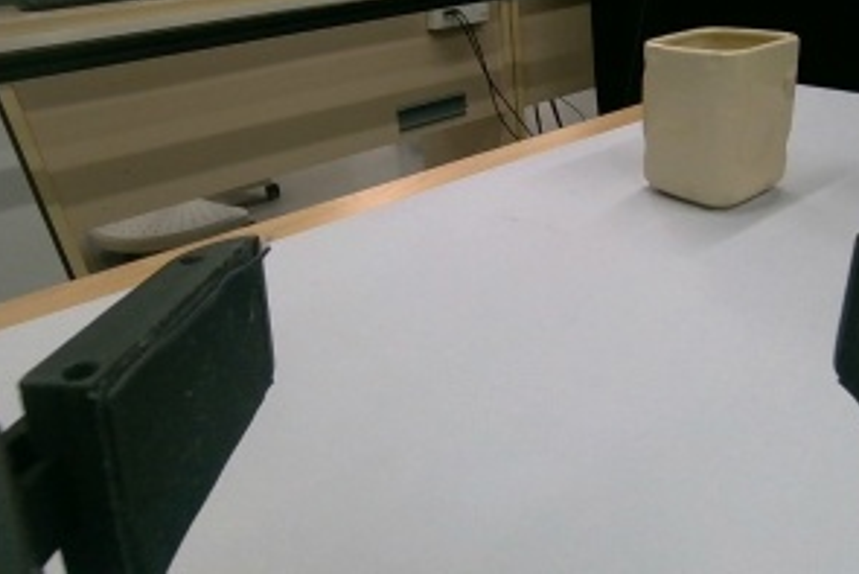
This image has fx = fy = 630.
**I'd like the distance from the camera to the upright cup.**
40.2 centimeters

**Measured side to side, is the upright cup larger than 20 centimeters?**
No

